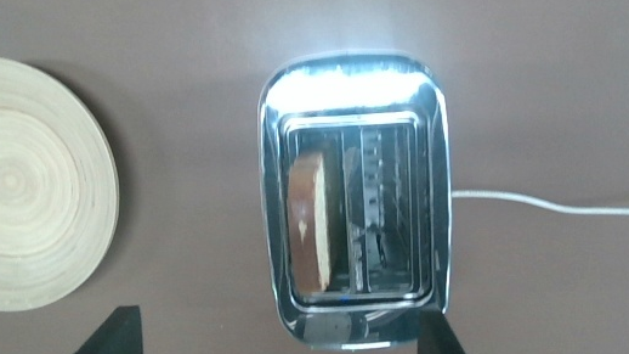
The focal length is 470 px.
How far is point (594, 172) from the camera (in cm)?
55.4
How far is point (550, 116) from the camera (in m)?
0.547
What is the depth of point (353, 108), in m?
0.373
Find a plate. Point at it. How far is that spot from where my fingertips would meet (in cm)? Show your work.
Where the fingertips would meet: pixel (285, 320), depth ≈ 16.4 cm
Plate: pixel (23, 183), depth ≈ 58.0 cm
Ahead = object depth − fingertip depth = 58.0 − 16.4 = 41.6 cm
Right of the fingertips ≈ -35.3 cm
Down from the fingertips ≈ -1.8 cm
Distance = √(ahead² + right² + down²) = √(41.6² + (-35.3)² + (-1.8)²) = 54.6 cm
